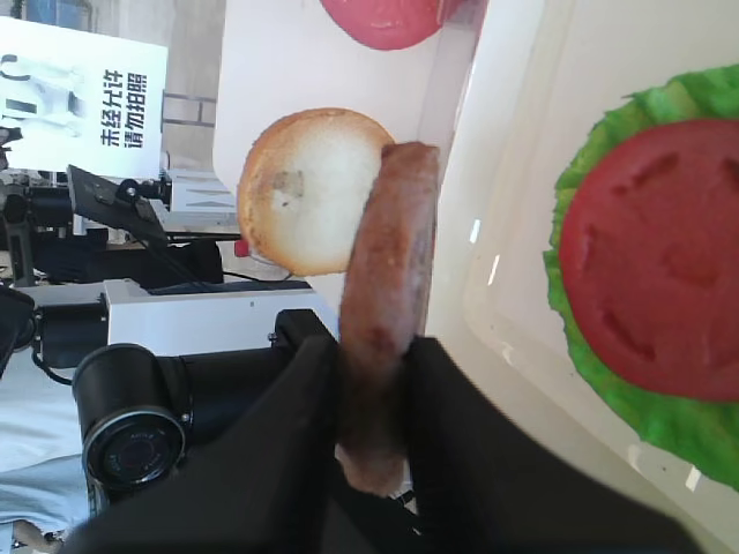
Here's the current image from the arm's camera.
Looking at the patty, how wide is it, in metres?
0.017 m, roughly.
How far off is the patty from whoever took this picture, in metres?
Approximately 0.110 m.
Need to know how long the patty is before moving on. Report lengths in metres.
About 0.076 m.
